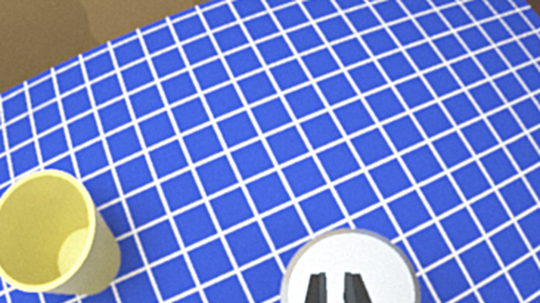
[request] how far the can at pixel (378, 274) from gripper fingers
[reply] 8.0 centimetres
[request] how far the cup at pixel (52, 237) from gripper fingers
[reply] 26.7 centimetres
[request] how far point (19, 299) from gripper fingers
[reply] 29.9 centimetres
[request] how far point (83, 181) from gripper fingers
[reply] 29.0 centimetres
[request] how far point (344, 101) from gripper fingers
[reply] 27.1 centimetres
